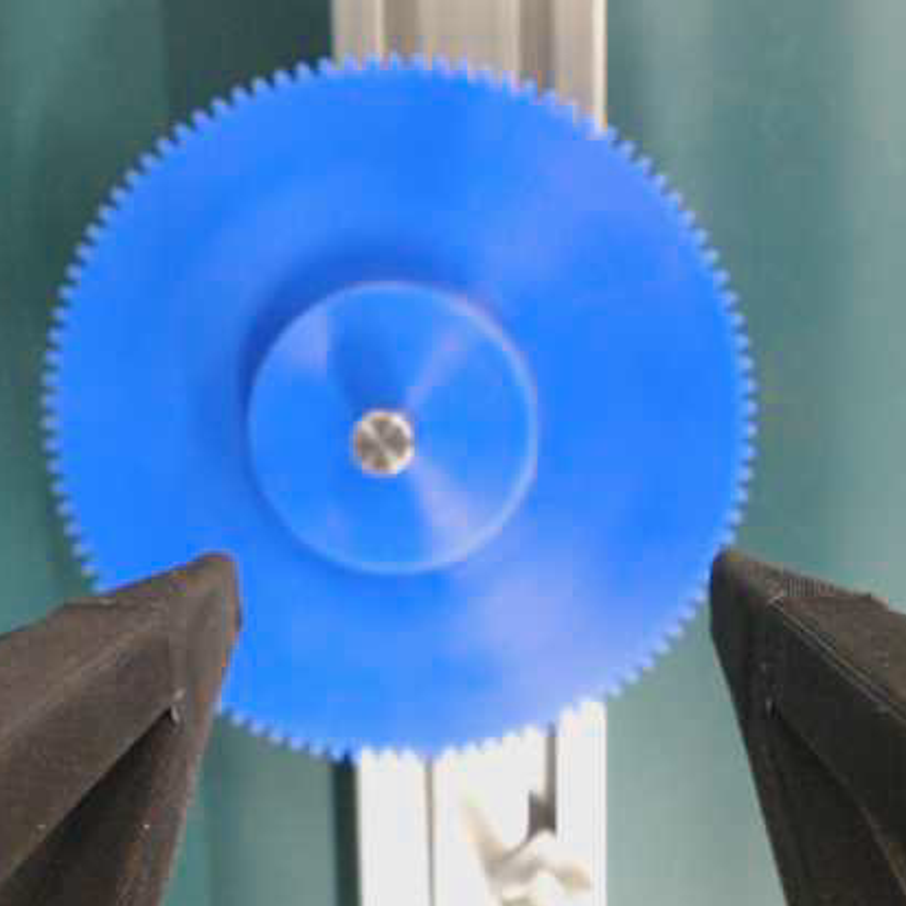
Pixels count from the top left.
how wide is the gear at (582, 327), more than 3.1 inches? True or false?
True.

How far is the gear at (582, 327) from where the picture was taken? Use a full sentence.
The z-distance from the camera to the gear at (582, 327) is 299 millimeters.

